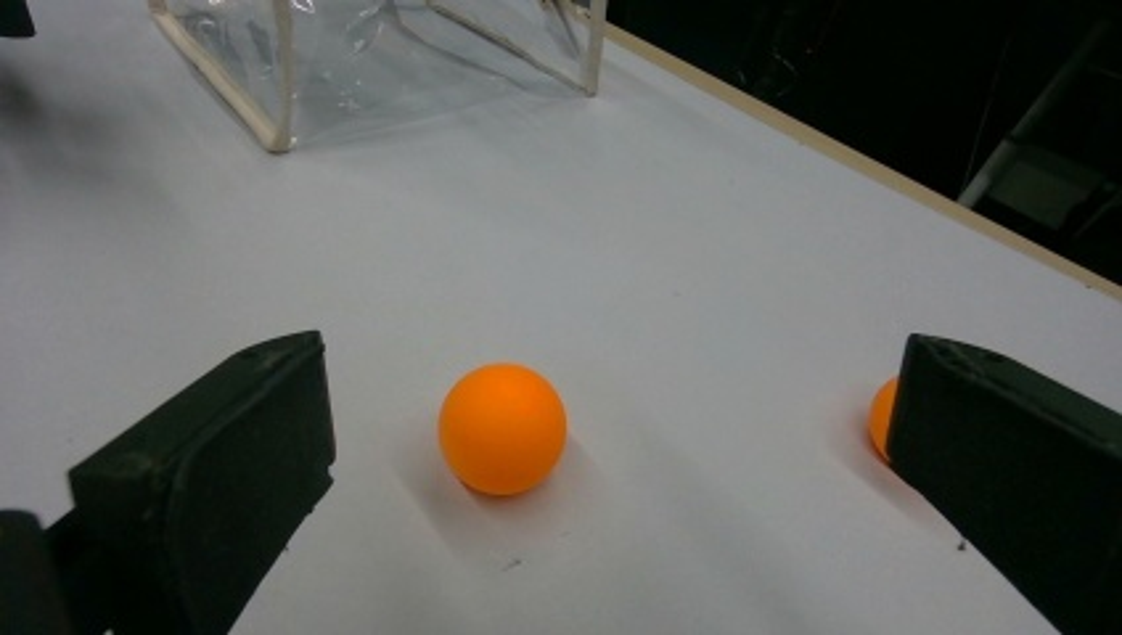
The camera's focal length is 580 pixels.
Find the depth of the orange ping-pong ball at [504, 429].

Maybe 16 cm.

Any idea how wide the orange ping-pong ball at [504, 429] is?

Maybe 4 cm.

